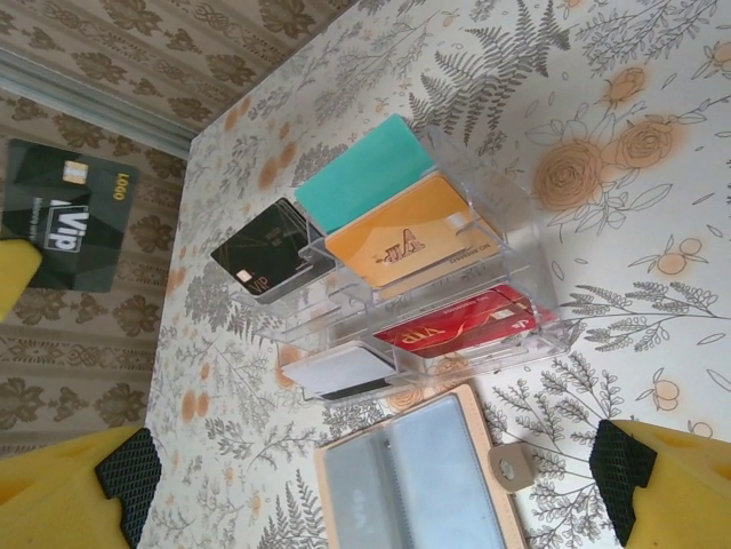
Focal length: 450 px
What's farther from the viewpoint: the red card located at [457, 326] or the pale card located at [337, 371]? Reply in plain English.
the pale card
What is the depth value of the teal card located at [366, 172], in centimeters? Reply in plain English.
It's roughly 24 centimeters from the lens.
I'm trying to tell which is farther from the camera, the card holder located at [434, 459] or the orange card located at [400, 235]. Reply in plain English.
My answer is the card holder.
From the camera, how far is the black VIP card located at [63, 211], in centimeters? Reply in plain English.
Roughly 22 centimeters.
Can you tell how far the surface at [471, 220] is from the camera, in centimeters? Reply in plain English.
Estimated at 22 centimeters.
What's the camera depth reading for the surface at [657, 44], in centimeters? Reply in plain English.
About 24 centimeters from the camera.
